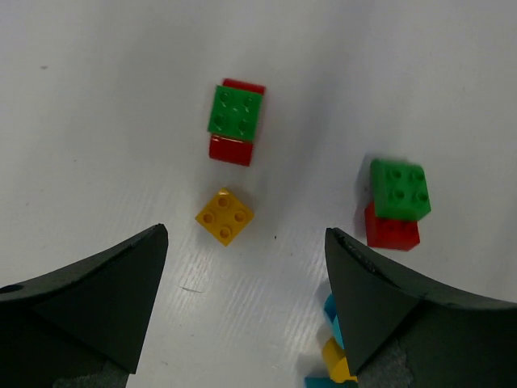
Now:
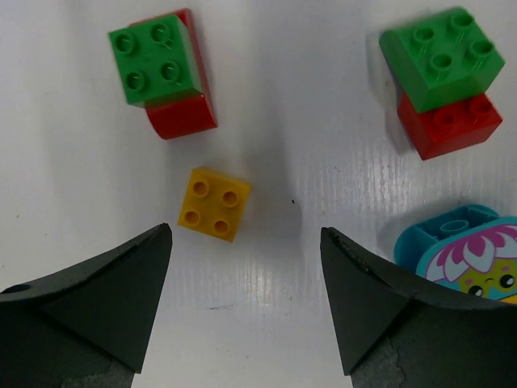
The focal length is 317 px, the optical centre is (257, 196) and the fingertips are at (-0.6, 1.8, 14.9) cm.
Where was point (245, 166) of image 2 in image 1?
[255, 201]
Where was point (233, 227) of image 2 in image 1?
[231, 237]
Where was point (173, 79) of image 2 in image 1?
[242, 130]
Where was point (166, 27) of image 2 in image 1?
[254, 100]
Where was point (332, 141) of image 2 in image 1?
[317, 210]
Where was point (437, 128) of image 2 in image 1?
[383, 230]
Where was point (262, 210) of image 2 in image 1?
[252, 234]
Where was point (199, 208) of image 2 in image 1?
[215, 214]
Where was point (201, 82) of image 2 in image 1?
[253, 136]
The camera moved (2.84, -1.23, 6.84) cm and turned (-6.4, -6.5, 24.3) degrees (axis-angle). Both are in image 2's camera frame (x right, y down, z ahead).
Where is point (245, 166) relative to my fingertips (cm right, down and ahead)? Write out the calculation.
Same point in image 1: (255, 201)
Lens distortion: small
Corrected for the turn = (255, 201) rotated by (6.4, 6.5, -24.3) degrees = (285, 159)
Disparity in x = 285 − 245 = 40 px
Pixels from centre = 285 − 257 = 28 px
Depth = (focal length × move right − pixels from centre × move ahead) ÷ disparity = (317 × 2.84 − 28 × 6.84) ÷ 40 = (900.28 − 191.52) ÷ 40 = 708.76 ÷ 40 = 17.7 cm
Right of the camera = (x − centre x) × depth ÷ focal length = (245 − 257) × 17.7 ÷ 317 = -0.7 cm
Down from the camera = (y − centre y) × depth ÷ focal length = (166 − 196) × 17.7 ÷ 317 = -1.7 cm
Offset = (right, down, depth) − fingertips = (-0.7, -1.7, 17.7) − (-0.6, 1.8, 14.9) = (-0.1, -3.5, 2.8) cm
Would closing now pinch that exact spot? no
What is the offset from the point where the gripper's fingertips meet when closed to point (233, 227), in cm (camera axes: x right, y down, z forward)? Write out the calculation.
Same point in image 1: (231, 237)
Lens distortion: small
Corrected for the turn = (231, 237) rotated by (6.4, 6.5, -24.3) degrees = (278, 202)
Disparity in x = 278 − 233 = 45 px
Pixels from centre = 278 − 257 = 21 px
Depth = (focal length × move right − pixels from centre × move ahead) ÷ disparity = (317 × 2.84 − 21 × 6.84) ÷ 45 = (900.28 − 143.64) ÷ 45 = 756.64 ÷ 45 = 16.8 cm
Right of the camera = (x − centre x) × depth ÷ focal length = (233 − 257) × 16.8 ÷ 317 = -1.3 cm
Down from the camera = (y − centre y) × depth ÷ focal length = (227 − 196) × 16.8 ÷ 317 = 1.6 cm
Offset = (right, down, depth) − fingertips = (-1.3, 1.6, 16.8) − (-0.6, 1.8, 14.9) = (-0.7, -0.2, 1.9) cm
Would closing now pinch that exact spot? maybe
